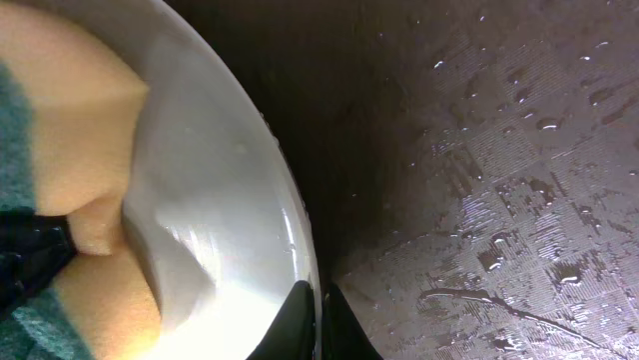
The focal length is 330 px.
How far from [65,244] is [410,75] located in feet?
0.387

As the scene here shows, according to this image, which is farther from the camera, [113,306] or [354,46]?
[113,306]

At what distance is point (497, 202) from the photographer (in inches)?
3.23

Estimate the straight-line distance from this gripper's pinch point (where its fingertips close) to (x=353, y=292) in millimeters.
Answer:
13

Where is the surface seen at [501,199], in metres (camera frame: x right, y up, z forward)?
(0.047, -0.005, 0.082)

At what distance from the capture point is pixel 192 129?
0.334 feet

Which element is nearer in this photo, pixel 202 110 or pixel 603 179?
pixel 603 179

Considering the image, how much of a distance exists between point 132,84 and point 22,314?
80 mm

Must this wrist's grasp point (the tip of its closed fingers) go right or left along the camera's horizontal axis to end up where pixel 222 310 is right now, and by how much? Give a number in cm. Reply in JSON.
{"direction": "left", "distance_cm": 3.4}

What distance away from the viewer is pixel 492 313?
89 mm

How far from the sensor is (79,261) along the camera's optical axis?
0.108 meters

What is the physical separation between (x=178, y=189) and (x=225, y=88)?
38 mm

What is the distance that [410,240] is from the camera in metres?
0.091

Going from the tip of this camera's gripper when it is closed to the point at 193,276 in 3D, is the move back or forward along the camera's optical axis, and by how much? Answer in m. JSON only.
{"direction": "forward", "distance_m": 0.021}

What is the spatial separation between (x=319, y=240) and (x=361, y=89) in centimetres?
4.6

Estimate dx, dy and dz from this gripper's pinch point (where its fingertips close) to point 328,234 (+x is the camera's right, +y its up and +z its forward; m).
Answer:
(0.004, 0.018, 0.003)

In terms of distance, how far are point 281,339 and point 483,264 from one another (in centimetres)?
5.8

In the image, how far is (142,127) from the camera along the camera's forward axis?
0.106 metres

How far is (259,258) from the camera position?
4.15 inches

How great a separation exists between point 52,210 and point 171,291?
47 mm

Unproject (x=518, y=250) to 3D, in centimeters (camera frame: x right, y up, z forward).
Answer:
(5.2, -1.9, 8.3)

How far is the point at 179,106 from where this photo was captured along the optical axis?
0.332ft

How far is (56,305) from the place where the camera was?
0.341 feet

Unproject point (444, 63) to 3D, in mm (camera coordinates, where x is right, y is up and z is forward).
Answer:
(31, 28, 79)
